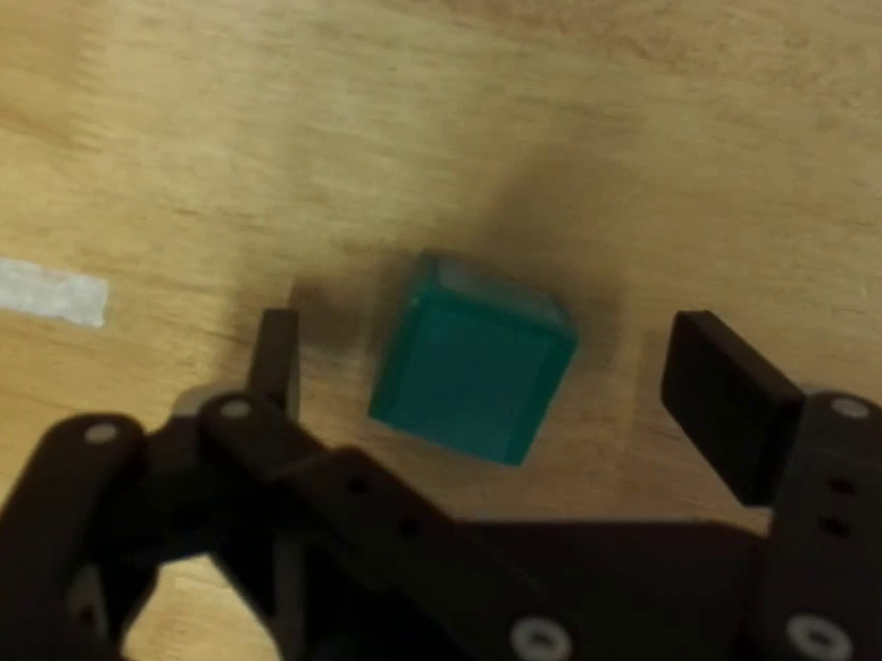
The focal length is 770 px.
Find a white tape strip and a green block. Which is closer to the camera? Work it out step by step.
White tape strip: at (29, 286), depth ≈ 18.6 cm
Green block: at (474, 380), depth ≈ 15.5 cm
Depths: 15.5 < 18.6
Answer: green block
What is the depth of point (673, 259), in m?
0.165
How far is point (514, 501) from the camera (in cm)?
18.6
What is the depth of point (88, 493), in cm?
9.6
